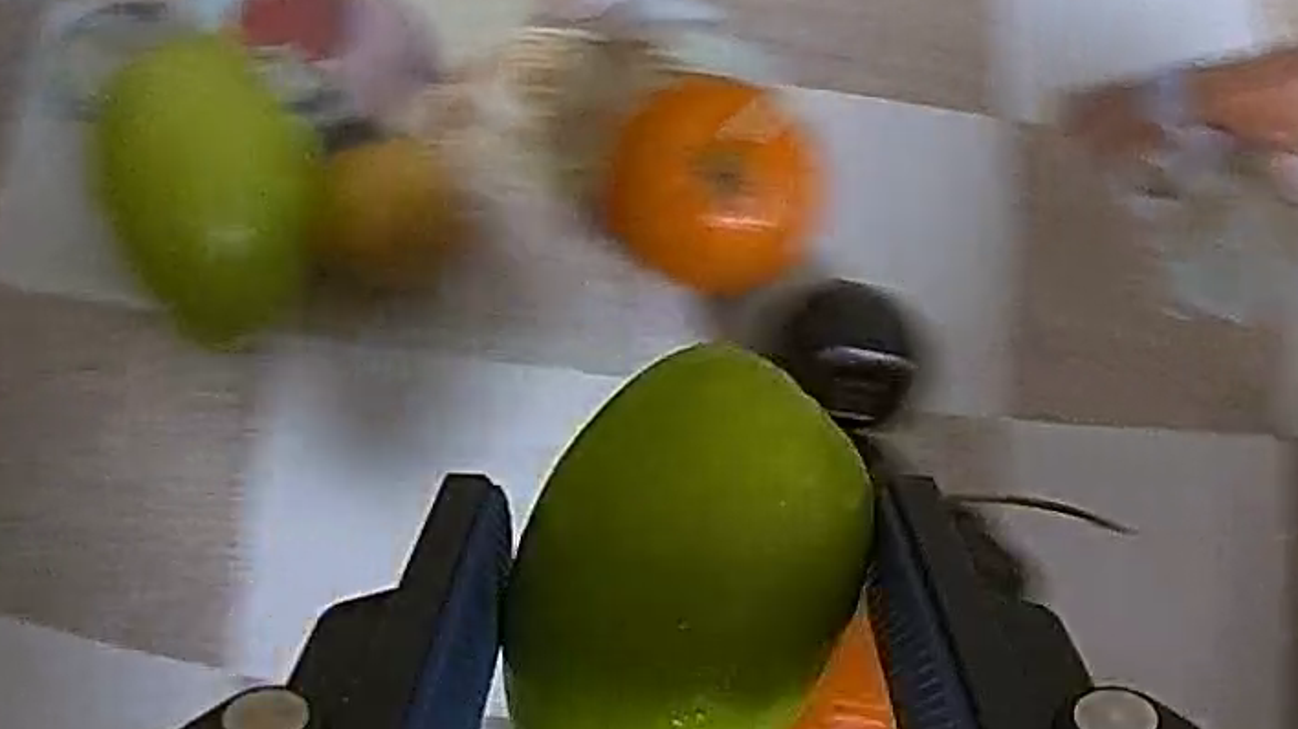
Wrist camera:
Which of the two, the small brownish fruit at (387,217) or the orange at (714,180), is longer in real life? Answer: orange
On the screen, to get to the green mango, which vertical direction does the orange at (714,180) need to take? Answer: down
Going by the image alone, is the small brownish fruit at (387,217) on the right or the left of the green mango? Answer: left
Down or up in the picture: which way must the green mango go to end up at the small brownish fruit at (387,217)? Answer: up
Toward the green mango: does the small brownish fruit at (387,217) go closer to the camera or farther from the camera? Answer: closer
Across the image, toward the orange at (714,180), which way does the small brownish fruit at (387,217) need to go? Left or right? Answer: right
